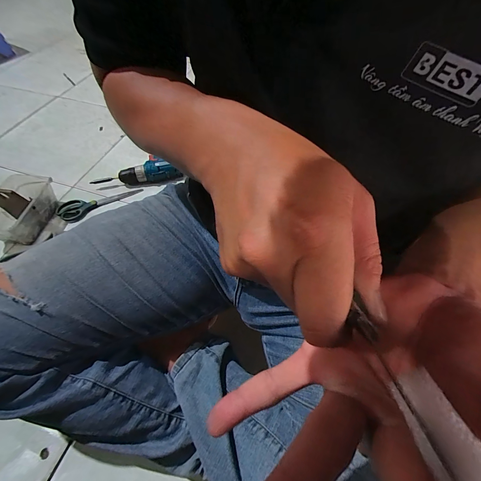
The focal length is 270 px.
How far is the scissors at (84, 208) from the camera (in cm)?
72.1
